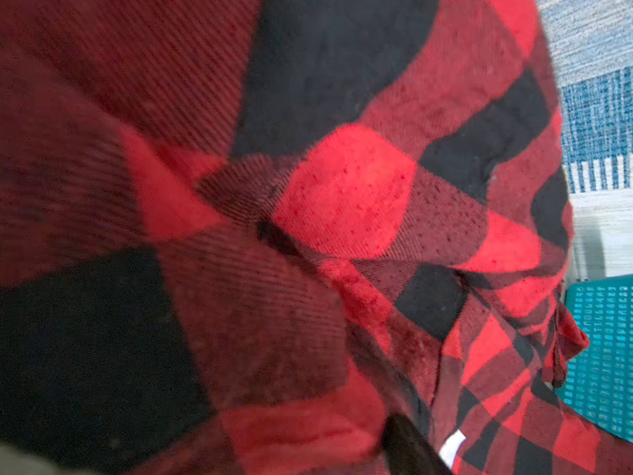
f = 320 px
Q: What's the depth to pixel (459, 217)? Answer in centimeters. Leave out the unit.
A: 11.7
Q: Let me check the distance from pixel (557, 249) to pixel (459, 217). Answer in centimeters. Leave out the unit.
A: 8.7
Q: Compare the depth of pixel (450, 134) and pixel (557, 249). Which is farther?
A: pixel (557, 249)
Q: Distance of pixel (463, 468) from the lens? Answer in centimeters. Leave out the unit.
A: 23.7
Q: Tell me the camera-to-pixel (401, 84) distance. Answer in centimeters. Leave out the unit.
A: 7.7
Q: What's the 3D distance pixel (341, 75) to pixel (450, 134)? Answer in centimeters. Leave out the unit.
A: 5.0
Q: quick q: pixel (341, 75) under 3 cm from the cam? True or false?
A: False
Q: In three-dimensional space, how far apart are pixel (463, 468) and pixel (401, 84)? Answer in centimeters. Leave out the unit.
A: 26.2
